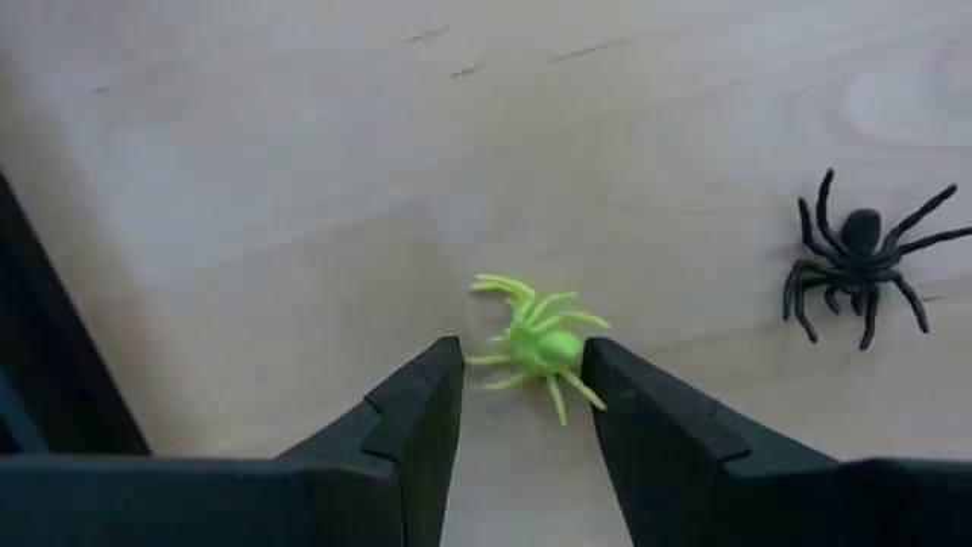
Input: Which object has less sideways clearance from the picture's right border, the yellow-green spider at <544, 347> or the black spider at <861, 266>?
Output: The black spider
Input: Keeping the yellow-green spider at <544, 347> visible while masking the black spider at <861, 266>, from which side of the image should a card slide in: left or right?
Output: Right
